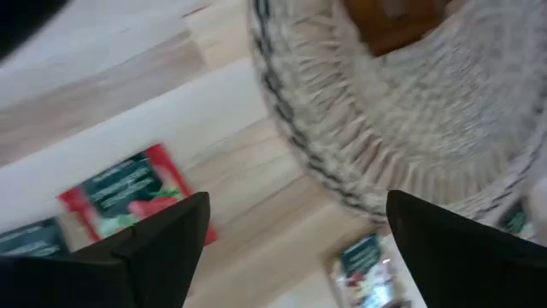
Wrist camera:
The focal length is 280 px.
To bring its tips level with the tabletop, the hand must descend 0.099m.
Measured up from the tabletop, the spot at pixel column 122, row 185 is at 0.000m.
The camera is 0.197m above the tabletop.
